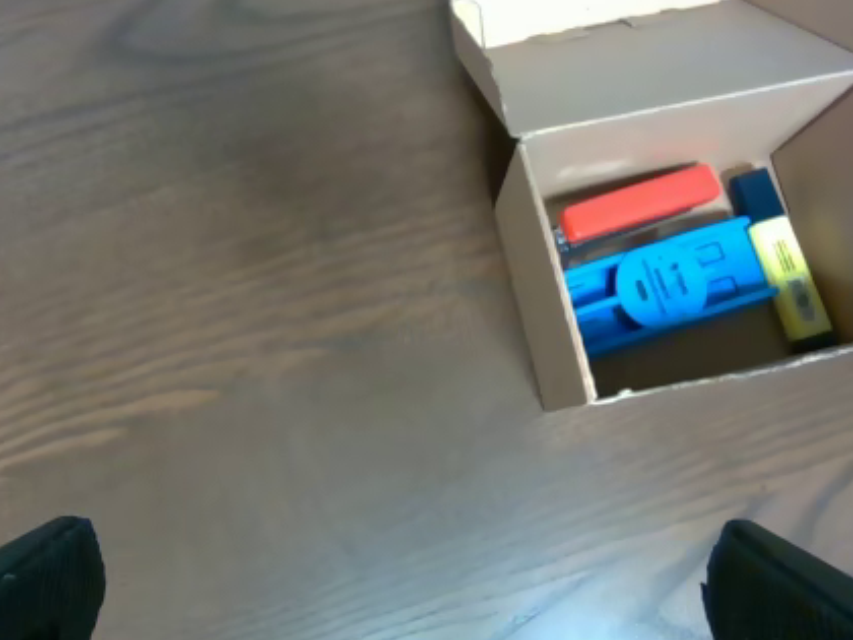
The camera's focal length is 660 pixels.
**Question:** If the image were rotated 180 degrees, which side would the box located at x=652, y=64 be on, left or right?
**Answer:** left

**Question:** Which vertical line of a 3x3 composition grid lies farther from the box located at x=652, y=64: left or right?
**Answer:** left

